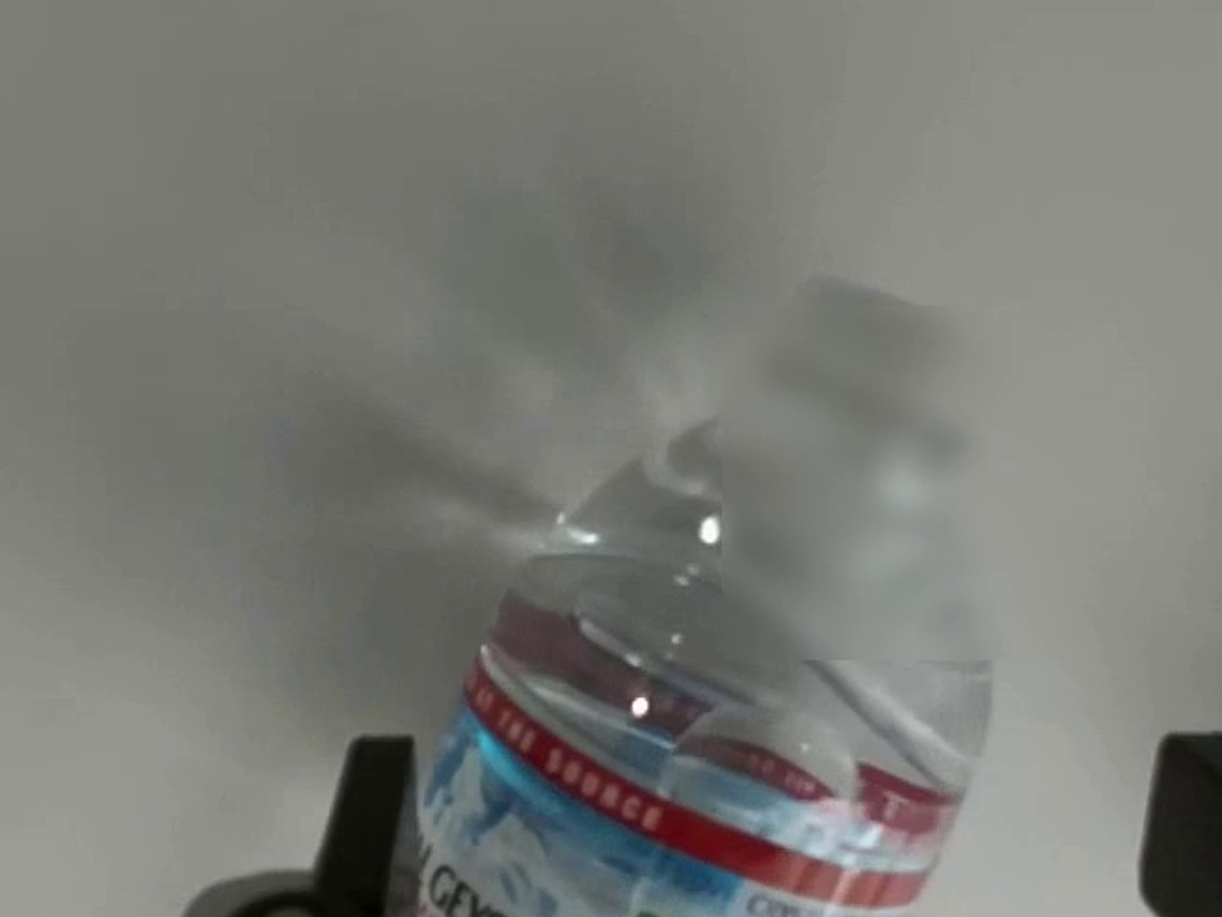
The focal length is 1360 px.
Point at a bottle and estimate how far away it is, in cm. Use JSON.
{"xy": [717, 731], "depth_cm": 15.8}
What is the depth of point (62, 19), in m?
0.19
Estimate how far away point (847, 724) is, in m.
0.16
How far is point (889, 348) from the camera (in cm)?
20.4
